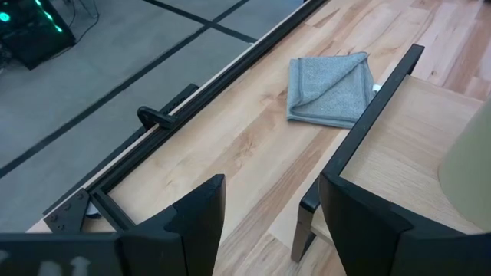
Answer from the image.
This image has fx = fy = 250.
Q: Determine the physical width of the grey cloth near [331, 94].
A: About 5.7in, judging by the image.
